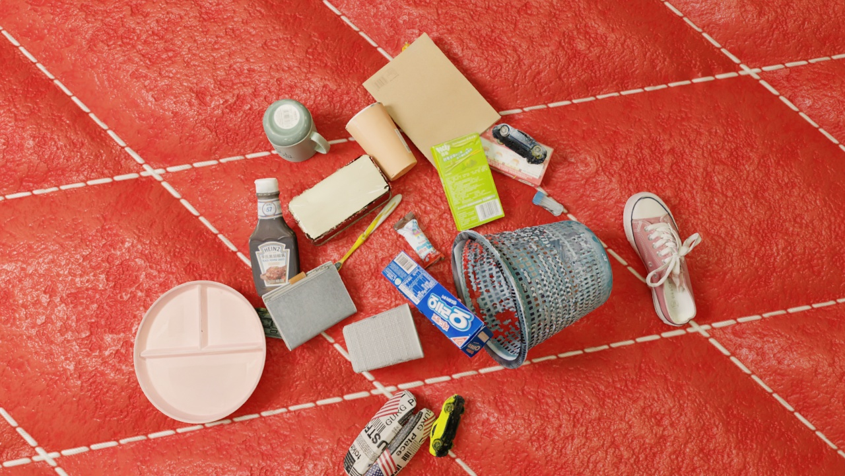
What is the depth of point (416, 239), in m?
1.042
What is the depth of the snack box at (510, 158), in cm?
108.8
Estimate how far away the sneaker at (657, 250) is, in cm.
103.4
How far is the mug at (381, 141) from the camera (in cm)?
106.1
